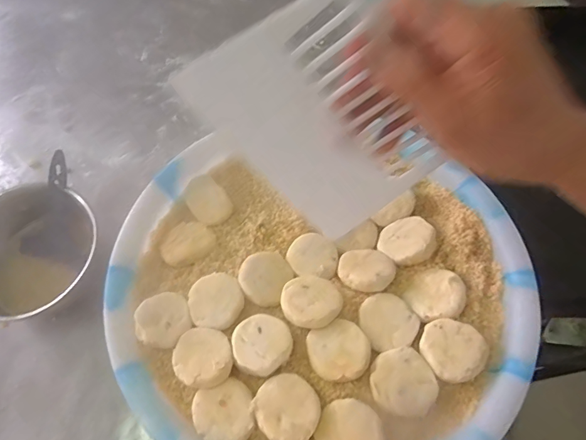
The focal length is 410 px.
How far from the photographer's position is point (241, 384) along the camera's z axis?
1.221 ft

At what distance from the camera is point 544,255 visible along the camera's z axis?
0.554m

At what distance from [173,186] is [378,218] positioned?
0.240 metres

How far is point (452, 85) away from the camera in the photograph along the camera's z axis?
220 millimetres

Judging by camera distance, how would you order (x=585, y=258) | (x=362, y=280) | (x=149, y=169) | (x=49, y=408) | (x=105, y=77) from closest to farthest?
(x=362, y=280)
(x=49, y=408)
(x=585, y=258)
(x=149, y=169)
(x=105, y=77)

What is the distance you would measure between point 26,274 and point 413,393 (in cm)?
48.5

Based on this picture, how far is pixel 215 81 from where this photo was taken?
0.245 meters

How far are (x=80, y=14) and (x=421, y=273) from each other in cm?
79.0

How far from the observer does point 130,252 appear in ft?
1.413

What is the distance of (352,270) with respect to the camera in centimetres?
43.0

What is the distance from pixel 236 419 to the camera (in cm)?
35.3

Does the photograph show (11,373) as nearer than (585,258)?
Yes

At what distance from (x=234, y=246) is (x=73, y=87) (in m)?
0.489

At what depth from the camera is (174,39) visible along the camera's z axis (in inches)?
29.49

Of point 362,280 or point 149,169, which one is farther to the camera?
point 149,169

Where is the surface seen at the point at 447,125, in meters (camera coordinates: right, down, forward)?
(0.081, -0.049, 0.228)

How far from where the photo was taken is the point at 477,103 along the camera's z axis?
0.716 feet

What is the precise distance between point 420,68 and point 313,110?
64 millimetres

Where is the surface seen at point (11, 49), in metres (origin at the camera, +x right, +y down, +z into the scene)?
(-0.536, -0.323, 0.752)

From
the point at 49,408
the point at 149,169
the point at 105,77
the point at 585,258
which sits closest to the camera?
the point at 49,408

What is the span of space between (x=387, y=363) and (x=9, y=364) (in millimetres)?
452

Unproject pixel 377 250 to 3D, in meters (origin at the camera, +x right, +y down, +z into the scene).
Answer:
(0.090, 0.034, 0.454)

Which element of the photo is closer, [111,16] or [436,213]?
[436,213]
